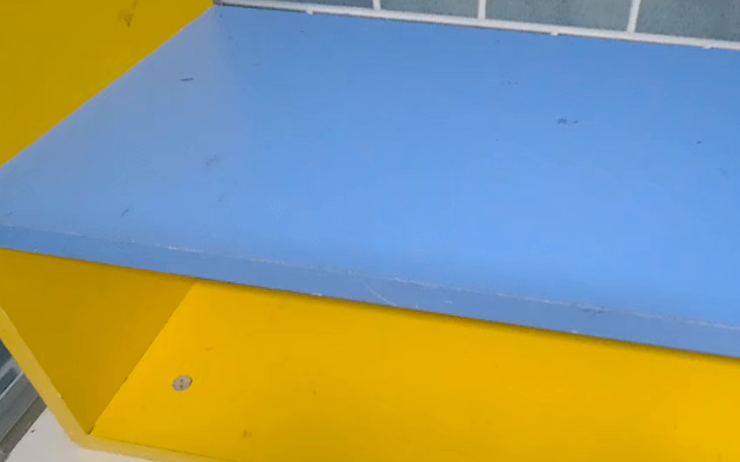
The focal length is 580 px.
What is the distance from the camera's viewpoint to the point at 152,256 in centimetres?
21.5

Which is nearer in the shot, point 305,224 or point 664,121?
point 305,224

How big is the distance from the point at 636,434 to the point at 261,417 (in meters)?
0.19

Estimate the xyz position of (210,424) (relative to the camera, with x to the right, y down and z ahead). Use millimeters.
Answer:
(-77, 91, 311)

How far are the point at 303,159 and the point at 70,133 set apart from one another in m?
0.11

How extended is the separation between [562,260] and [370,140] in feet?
0.33

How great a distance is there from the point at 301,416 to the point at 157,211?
133mm

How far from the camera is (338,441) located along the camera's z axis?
295mm

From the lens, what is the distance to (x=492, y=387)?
0.30m

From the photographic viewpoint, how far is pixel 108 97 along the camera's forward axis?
11.60 inches

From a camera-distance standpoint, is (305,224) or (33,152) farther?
(33,152)

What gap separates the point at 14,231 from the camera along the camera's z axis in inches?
9.05

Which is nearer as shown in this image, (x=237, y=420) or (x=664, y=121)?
(x=664, y=121)

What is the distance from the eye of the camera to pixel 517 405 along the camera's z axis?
0.30m

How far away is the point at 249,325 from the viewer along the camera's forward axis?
35.7 cm

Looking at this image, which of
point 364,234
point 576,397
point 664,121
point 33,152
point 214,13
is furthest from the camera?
point 214,13

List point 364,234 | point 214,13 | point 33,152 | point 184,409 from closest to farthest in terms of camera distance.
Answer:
1. point 364,234
2. point 33,152
3. point 184,409
4. point 214,13

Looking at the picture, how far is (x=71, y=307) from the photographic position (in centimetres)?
29.8

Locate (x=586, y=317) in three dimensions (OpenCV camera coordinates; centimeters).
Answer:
(6.7, 2.5, 16.9)

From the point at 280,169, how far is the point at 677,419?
0.23 m

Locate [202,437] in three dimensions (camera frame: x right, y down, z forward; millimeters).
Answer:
(-79, 96, 306)

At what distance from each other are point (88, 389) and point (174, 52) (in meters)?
0.17

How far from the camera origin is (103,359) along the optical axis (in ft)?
1.06
